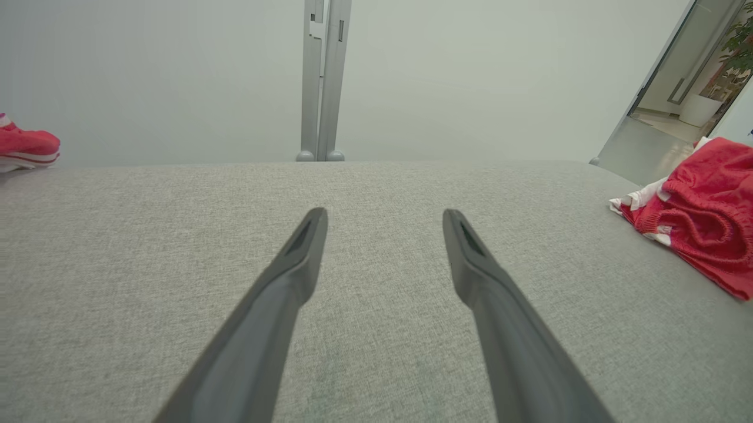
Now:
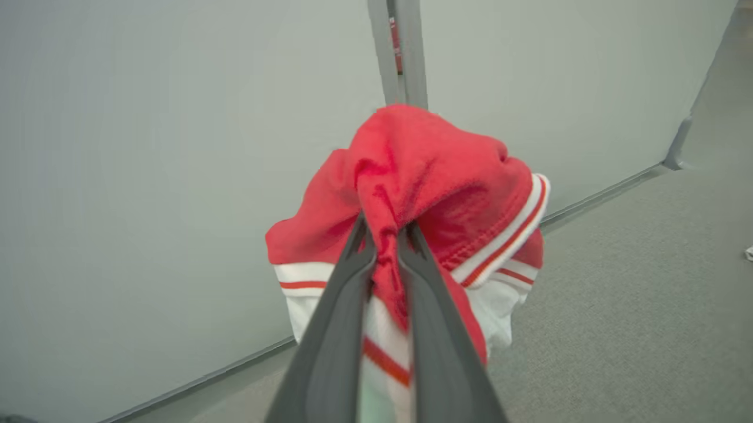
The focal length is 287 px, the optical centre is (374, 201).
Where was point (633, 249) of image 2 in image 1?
[507, 174]
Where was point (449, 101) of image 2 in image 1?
[376, 2]
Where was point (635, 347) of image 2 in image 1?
[471, 220]
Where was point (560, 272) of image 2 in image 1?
[425, 167]
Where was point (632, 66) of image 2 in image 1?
[558, 70]
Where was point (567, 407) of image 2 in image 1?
[364, 240]
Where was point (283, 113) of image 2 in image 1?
out of view
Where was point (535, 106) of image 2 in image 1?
[461, 61]
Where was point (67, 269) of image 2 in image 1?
out of view
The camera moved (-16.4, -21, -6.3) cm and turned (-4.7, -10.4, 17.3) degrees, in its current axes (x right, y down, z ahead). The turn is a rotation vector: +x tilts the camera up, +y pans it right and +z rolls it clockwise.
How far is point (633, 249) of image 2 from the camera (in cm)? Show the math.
In image 1: (507, 174)
Lens distortion: too large to triangulate
Depth by eye: about 42.5 cm
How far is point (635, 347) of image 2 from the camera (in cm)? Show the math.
In image 1: (471, 220)
Lens distortion: too large to triangulate
Depth by eye: about 31.7 cm
